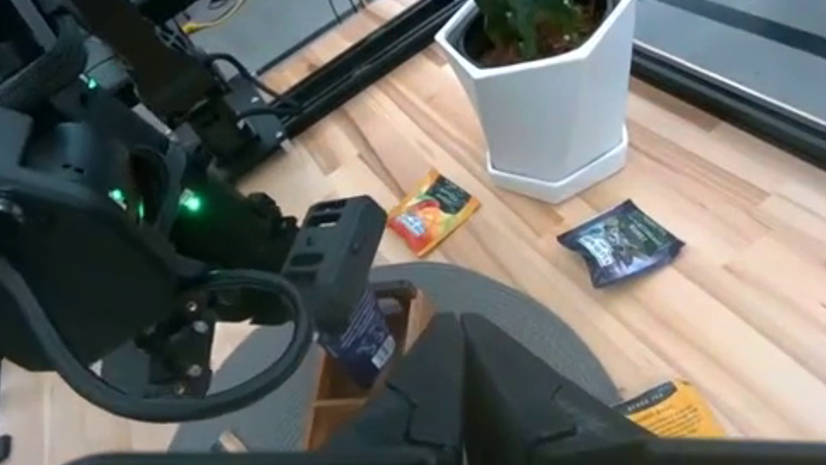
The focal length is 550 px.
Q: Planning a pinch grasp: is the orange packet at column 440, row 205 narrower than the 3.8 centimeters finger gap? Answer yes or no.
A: No
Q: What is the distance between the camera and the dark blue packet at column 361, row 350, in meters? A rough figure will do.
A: 0.36 meters
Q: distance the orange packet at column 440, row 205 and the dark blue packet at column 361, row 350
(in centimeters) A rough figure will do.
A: 20 centimeters
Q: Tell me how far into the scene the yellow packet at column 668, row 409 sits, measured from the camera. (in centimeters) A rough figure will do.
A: 33 centimeters
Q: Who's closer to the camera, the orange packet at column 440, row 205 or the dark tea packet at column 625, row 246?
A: The dark tea packet
